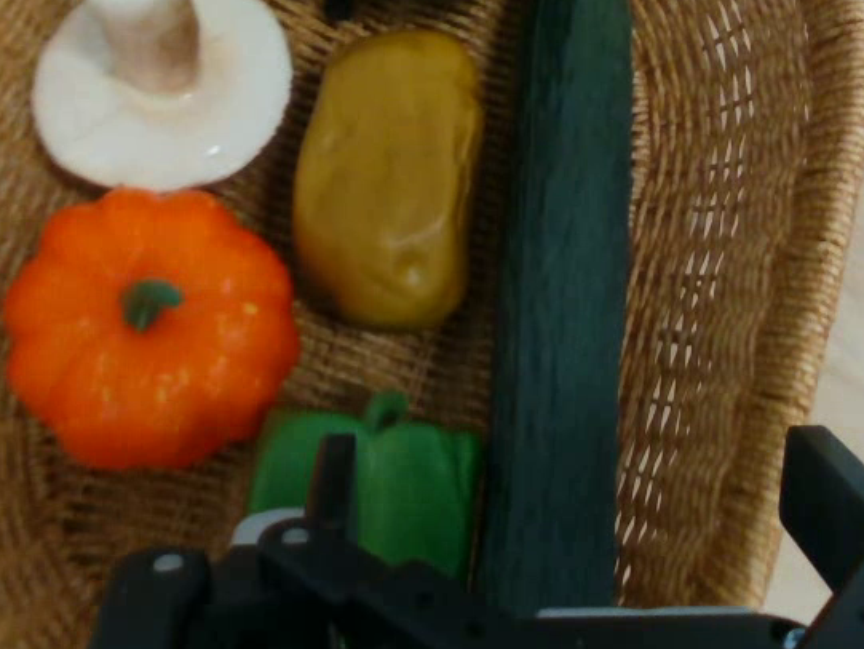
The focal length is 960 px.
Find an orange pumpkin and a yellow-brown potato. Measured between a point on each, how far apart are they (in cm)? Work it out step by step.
Orange pumpkin: pixel (150, 325), depth: about 26.3 cm
Yellow-brown potato: pixel (396, 130), depth: about 28.1 cm
Gap across the image: about 8.8 cm
Depth gap = 28.1 - 26.3 = 1.8 cm
Straight-line distance = sqrt(gap across the image^2 + depth gap^2) = sqrt(8.8^2 + 1.8^2) = 9.0 cm
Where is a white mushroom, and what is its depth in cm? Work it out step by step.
Location: (162, 90)
Opposite edges: (39, 67), (290, 89)
Size in pixels = sqrt((290 - 39)^2 + (89 - 67)^2) = 252 px
Real size: about 7.7 cm
Distance from the camera = focal length * real size / size in pixels = 960 * 7.7 / 252 = 29.3 cm
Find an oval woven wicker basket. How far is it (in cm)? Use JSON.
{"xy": [754, 58], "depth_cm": 31.1}
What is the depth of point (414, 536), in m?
0.241
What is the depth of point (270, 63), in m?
0.302
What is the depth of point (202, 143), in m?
0.294
